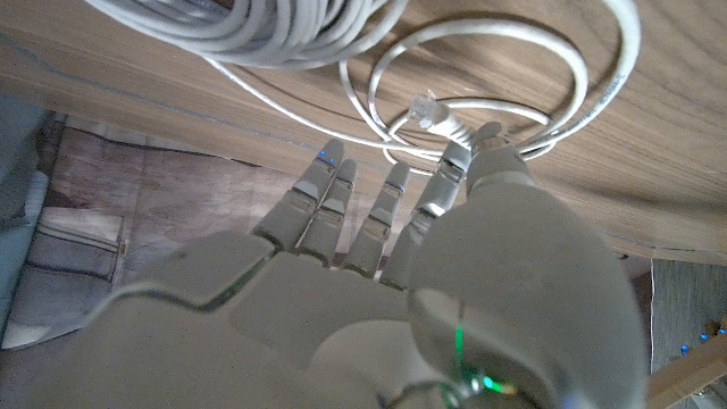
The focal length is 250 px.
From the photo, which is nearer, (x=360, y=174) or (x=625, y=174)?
(x=625, y=174)

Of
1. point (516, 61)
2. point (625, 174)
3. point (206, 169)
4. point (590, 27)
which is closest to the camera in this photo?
point (590, 27)

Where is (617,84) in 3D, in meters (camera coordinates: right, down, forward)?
(0.126, -0.060, 0.127)

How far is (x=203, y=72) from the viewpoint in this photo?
21.2 centimetres

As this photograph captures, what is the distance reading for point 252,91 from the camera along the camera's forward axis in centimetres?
22.0

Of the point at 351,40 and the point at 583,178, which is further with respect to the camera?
the point at 583,178

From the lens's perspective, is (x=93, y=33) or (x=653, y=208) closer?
(x=93, y=33)

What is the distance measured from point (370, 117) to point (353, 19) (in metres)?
0.100

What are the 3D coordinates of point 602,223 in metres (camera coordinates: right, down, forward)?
(0.400, 0.016, 0.430)

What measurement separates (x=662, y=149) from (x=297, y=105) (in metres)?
0.288

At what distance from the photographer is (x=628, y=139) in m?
0.178

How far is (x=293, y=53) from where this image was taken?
0.130 metres

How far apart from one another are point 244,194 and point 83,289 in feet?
1.125

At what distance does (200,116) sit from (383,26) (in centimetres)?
30.7

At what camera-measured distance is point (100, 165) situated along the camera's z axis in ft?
1.687

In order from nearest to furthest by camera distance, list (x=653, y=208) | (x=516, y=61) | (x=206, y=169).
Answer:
(x=516, y=61) < (x=653, y=208) < (x=206, y=169)

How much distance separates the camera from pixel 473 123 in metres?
0.199

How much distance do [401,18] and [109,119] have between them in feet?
1.893

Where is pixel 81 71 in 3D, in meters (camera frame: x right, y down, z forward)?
(-0.299, -0.137, 0.264)

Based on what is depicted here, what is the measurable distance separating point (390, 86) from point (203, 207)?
53.4 centimetres

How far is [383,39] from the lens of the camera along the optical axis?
0.135 metres

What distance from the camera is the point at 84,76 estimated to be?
0.277 meters

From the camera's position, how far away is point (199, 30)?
0.122 metres
